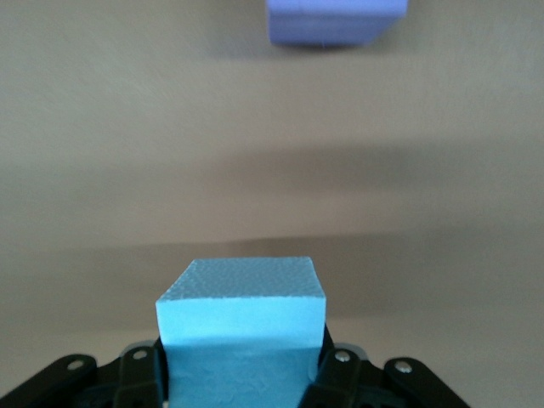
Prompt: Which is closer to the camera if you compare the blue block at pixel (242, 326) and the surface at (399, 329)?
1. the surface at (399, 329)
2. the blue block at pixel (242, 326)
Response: 2

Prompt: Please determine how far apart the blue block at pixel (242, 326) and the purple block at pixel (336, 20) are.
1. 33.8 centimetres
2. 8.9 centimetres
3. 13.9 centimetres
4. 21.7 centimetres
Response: 3

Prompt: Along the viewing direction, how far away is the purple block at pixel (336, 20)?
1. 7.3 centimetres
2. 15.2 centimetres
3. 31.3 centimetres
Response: 2

